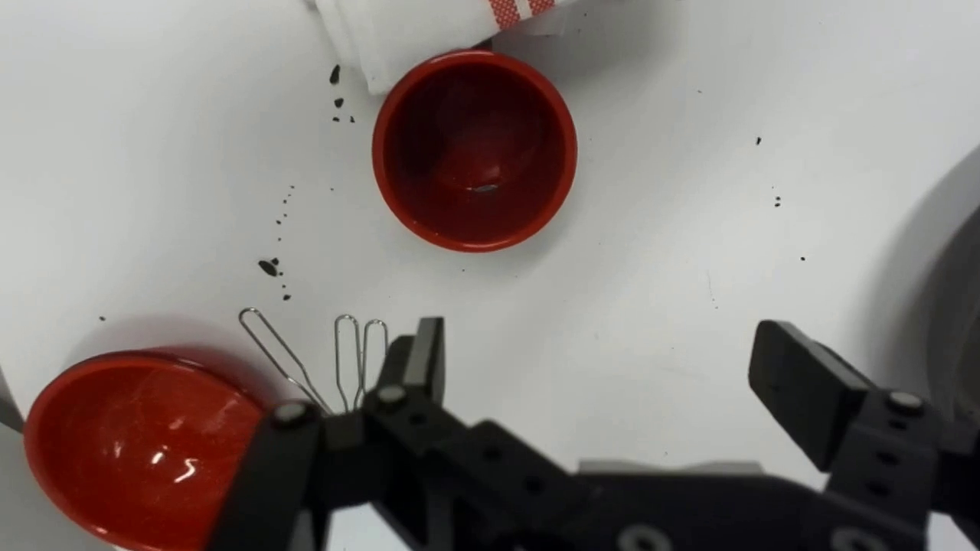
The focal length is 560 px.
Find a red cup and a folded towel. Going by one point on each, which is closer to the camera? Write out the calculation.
Red cup: pixel (475, 151), depth ≈ 32.6 cm
Folded towel: pixel (413, 34), depth ≈ 24.7 cm
Compare the depths: 24.7 < 32.6
Closer to the camera: folded towel
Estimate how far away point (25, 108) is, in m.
0.332
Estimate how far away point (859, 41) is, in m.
0.305
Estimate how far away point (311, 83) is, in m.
0.320
